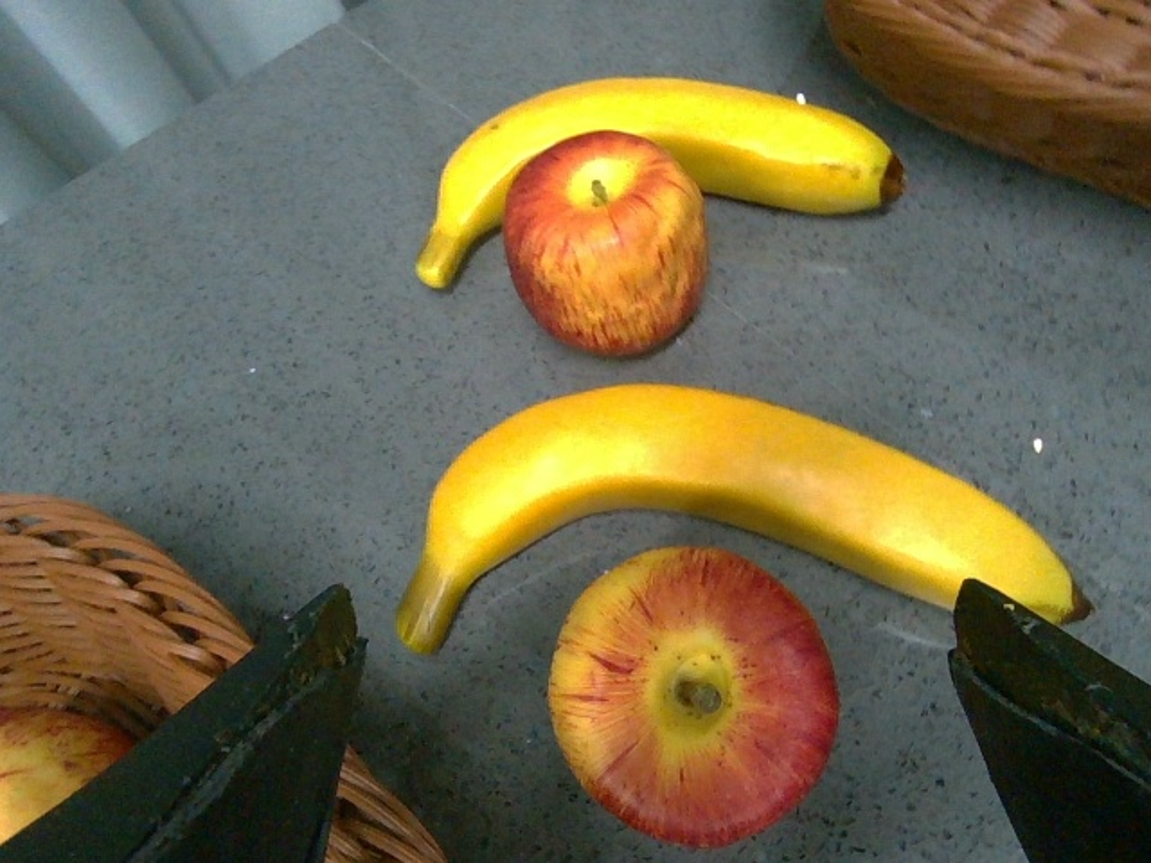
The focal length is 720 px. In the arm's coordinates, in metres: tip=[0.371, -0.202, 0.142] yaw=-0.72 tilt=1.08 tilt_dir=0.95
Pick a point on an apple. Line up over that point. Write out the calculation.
Apple: at (605, 229)
Spot straight below the gripper: (664, 694)
Error right in the picture: about -0.010 m
Error up in the picture: about 0.135 m
Picture right, in the arm's axes = (cos(yaw), sin(yaw)) = (cos(-0.72), sin(-0.72)) = (0.752, -0.659)
Picture up, in the arm's axes = (-sin(yaw), cos(yaw)) = (0.659, 0.752)
Move = error right * picture right + error up * picture up = -0.010 * (0.752, -0.659) + 0.135 * (0.659, 0.752) = (0.081, 0.108) m
New position = tip + move = (0.371, -0.202) + (0.081, 0.108) = (0.452, -0.094) m
Distance to move = sqrt(0.081^2 + 0.108^2) = 0.135 m
Lined up before the move (within 0.02 m)? 0.135 >= 0.02, so no
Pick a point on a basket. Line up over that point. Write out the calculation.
Basket: at (114, 637)
Spot straight below the gripper: (664, 694)
Error right in the picture: about -0.153 m
Error up in the picture: about 0.021 m
Picture right, in the arm's axes = (cos(yaw), sin(yaw)) = (cos(-0.72), sin(-0.72)) = (0.752, -0.659)
Picture up, in the arm's axes = (-sin(yaw), cos(yaw)) = (0.659, 0.752)
Move = error right * picture right + error up * picture up = -0.153 * (0.752, -0.659) + 0.021 * (0.659, 0.752) = (-0.101, 0.117) m
New position = tip + move = (0.371, -0.202) + (-0.101, 0.117) = (0.270, -0.085) m
Distance to move = sqrt((-0.101)^2 + 0.117^2) = 0.155 m
Lined up before the move (within 0.02 m)? 0.155 >= 0.02, so no
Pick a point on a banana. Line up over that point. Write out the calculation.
Banana: at (765, 468)
Spot straight below the gripper: (664, 694)
Error right in the picture: about 0.030 m
Error up in the picture: about 0.066 m
Picture right, in the arm's axes = (cos(yaw), sin(yaw)) = (cos(-0.72), sin(-0.72)) = (0.752, -0.659)
Picture up, in the arm's axes = (-sin(yaw), cos(yaw)) = (0.659, 0.752)
Move = error right * picture right + error up * picture up = 0.030 * (0.752, -0.659) + 0.066 * (0.659, 0.752) = (0.066, 0.030) m
New position = tip + move = (0.371, -0.202) + (0.066, 0.030) = (0.437, -0.172) m
Distance to move = sqrt(0.066^2 + 0.030^2) = 0.072 m
Lined up before the move (within 0.02 m)? 0.072 >= 0.02, so no
